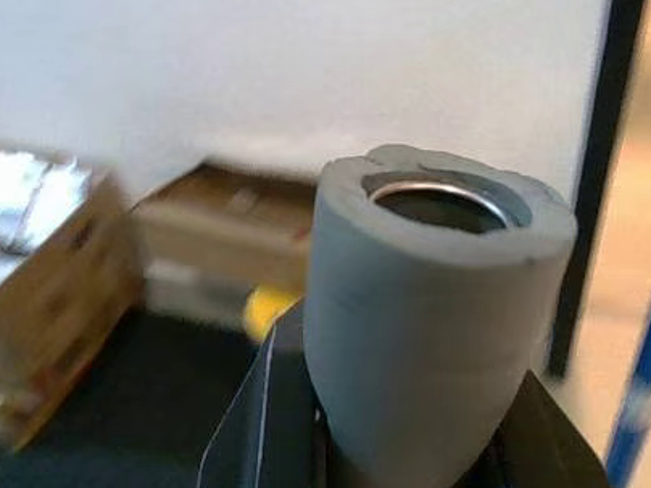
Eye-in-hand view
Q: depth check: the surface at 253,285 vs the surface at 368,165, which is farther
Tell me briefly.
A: The surface at 253,285 is more distant.
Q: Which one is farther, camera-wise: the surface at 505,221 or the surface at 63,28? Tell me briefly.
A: the surface at 63,28
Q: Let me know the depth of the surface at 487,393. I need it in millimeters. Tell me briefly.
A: 64mm, roughly.
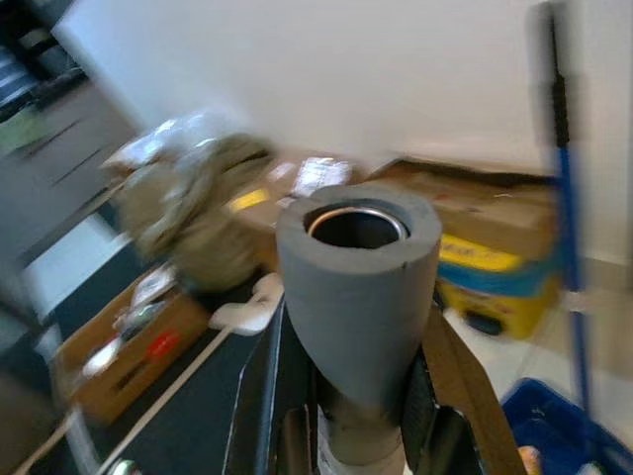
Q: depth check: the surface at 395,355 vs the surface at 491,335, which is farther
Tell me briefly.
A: The surface at 491,335 is more distant.
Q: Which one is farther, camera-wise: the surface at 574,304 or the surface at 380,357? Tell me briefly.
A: the surface at 574,304
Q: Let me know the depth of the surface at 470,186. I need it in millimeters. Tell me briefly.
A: 817mm, roughly.
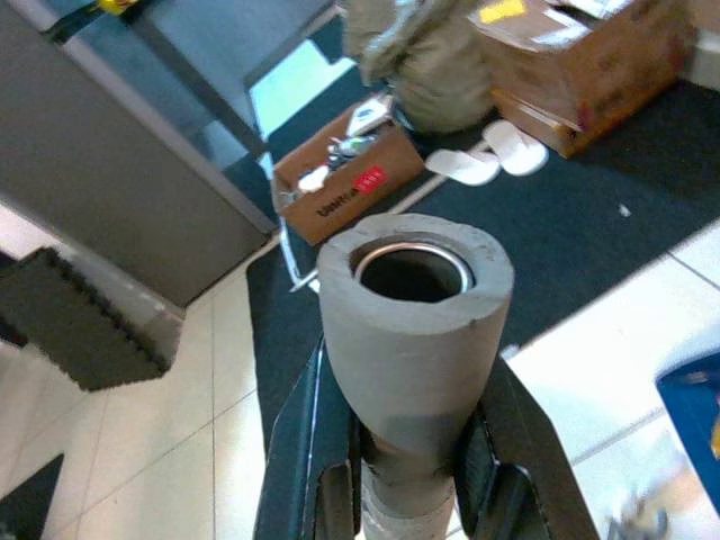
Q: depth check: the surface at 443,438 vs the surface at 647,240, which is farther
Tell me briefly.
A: The surface at 647,240 is more distant.
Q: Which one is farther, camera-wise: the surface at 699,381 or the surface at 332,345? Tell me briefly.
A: the surface at 699,381
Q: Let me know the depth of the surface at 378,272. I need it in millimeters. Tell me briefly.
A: 71mm, roughly.
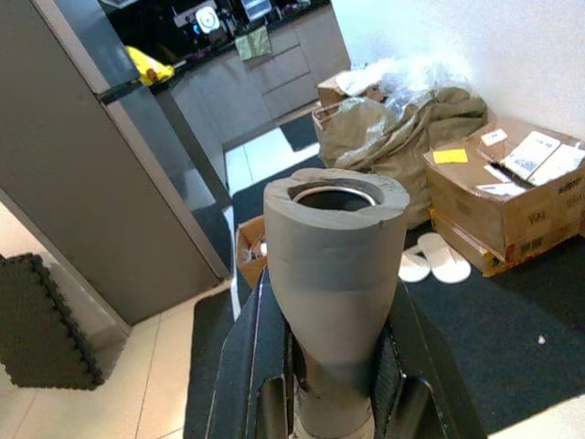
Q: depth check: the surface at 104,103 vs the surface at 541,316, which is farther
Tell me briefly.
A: The surface at 104,103 is more distant.
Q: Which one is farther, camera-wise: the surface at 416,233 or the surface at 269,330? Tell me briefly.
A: the surface at 416,233
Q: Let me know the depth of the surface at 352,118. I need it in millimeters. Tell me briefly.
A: 1360mm, roughly.
